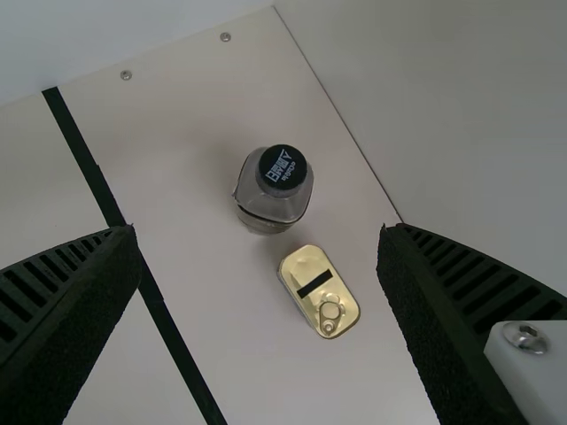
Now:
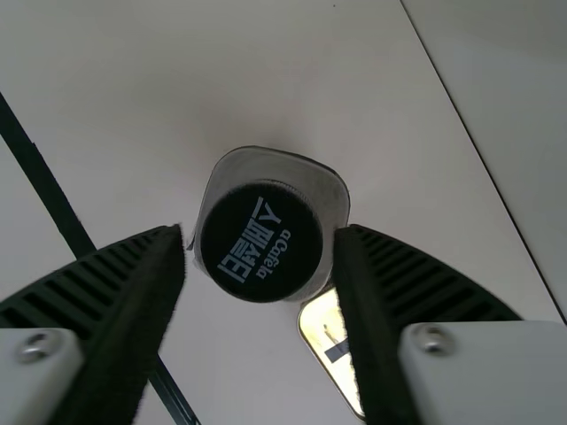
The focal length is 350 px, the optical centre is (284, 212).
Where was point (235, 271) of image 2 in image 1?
[272, 177]
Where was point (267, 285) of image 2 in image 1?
[286, 183]
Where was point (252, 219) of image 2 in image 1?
[280, 157]
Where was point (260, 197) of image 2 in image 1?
[283, 149]
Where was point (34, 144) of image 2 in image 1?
[98, 167]
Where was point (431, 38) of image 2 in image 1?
[347, 120]
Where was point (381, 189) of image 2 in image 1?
[325, 202]
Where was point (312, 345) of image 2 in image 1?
[289, 287]
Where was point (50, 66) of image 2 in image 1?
[117, 120]
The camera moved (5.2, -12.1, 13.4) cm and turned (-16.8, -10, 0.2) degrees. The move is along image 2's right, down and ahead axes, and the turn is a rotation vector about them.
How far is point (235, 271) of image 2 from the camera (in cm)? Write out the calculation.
Same point in image 1: (272, 177)
Lens distortion: small
Corrected for the turn = (272, 177) rotated by (16.8, 10, -0.2) degrees = (335, 66)
Parallax in y = 66 - 271 = -205 px
Pixels from centre = 66 - 212 = -146 px
Depth = (focal length * move down - pixels from centre * move ahead) / parallax = (350 * (-12.1) - (-146) * 13.4) / (-205) = (-4235 - (-1956.4)) / (-205) = -2278.6 / (-205) = 11.1 cm
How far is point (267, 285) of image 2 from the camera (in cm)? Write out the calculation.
Same point in image 1: (286, 183)
Lens distortion: small
Corrected for the turn = (286, 183) rotated by (16.8, 10, -0.2) degrees = (350, 72)
Parallax in y = 72 - 285 = -213 px
Pixels from centre = 72 - 212 = -140 px
Depth = (focal length * move down - pixels from centre * move ahead) / parallax = (350 * (-12.1) - (-140) * 13.4) / (-213) = (-4235 - (-1876)) / (-213) = -2359 / (-213) = 11.1 cm
